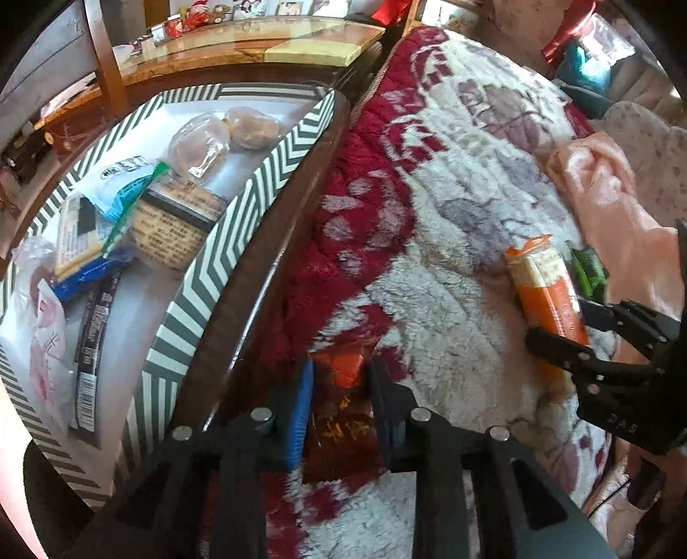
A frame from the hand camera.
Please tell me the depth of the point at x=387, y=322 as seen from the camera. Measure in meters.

0.151 m

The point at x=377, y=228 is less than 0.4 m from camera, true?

yes

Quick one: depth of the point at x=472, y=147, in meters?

0.250 m

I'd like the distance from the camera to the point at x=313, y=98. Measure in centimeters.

19.2 cm

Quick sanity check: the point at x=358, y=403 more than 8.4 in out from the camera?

no

